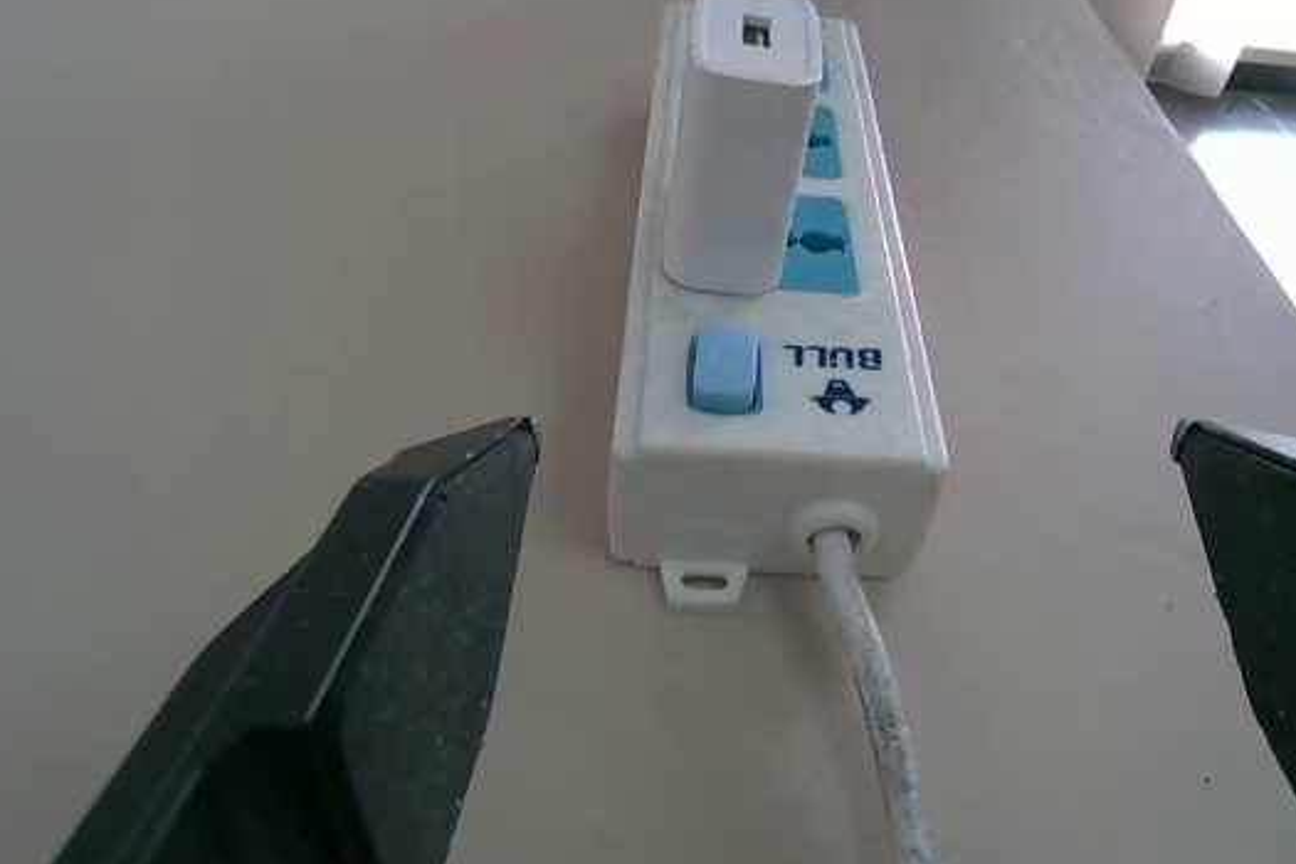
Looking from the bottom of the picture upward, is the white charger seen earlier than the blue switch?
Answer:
No
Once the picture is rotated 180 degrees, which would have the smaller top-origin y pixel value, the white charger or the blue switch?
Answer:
The blue switch
